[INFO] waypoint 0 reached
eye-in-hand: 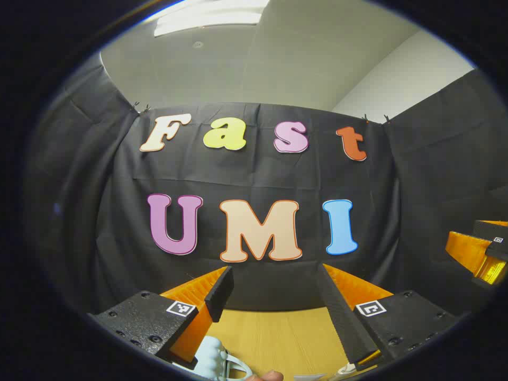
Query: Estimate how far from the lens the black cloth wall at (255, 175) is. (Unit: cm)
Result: Around 75.8 centimetres.
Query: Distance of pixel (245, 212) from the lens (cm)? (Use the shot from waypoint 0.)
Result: Around 68.8 centimetres.
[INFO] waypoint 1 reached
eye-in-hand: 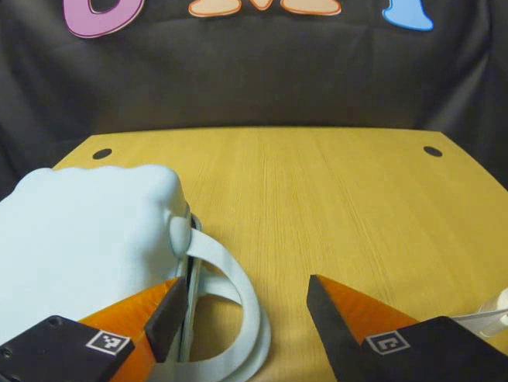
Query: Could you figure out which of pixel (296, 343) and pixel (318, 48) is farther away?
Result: Pixel (318, 48).
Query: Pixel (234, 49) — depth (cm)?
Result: Around 45.5 centimetres.
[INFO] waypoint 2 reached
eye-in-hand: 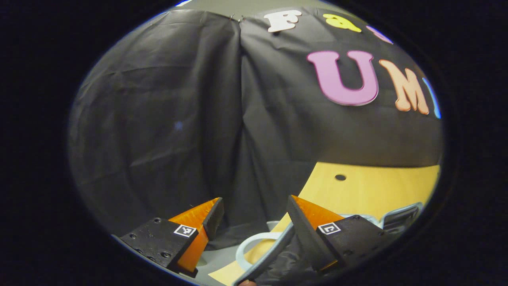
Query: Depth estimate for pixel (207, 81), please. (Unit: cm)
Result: Around 51.8 centimetres.
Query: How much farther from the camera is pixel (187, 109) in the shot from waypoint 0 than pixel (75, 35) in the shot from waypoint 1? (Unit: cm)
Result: 50.8 centimetres.
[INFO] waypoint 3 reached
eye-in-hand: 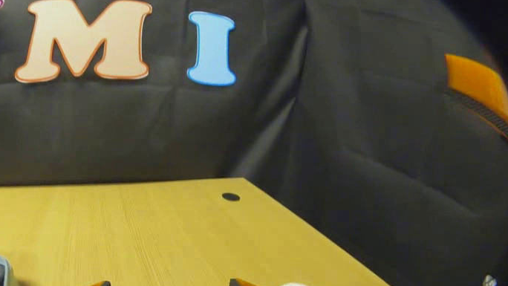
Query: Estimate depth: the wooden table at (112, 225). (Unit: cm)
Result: Around 39.8 centimetres.
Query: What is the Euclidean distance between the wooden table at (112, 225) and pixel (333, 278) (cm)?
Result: Around 48.8 centimetres.
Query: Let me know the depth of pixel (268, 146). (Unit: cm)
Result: Around 89.4 centimetres.
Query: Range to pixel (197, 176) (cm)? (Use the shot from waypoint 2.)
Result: Around 54.1 centimetres.
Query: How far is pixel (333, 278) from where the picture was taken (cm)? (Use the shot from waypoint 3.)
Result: Around 39.9 centimetres.
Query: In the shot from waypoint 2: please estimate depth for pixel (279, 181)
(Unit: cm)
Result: Around 70.9 centimetres.
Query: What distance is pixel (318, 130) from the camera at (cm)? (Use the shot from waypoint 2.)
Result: Around 53.7 centimetres.
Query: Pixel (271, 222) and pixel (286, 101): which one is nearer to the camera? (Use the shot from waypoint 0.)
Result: Pixel (271, 222).
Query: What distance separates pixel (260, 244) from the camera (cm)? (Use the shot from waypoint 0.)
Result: Around 65.1 centimetres.
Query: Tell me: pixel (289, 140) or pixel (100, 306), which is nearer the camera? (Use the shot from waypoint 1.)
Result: Pixel (100, 306).
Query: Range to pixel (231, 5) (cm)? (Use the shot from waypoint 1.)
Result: Around 37.6 centimetres.
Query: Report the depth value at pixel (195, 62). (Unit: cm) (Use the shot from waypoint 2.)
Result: Around 45.6 centimetres.
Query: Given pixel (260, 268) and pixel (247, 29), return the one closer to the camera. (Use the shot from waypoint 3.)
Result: Pixel (260, 268).
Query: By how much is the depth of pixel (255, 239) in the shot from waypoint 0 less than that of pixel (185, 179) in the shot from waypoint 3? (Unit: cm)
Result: 14.0 centimetres.
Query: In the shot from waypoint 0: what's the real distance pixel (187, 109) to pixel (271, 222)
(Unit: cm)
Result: Around 89.4 centimetres.
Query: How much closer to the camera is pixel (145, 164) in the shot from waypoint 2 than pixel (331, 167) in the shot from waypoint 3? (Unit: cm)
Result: 56.8 centimetres.
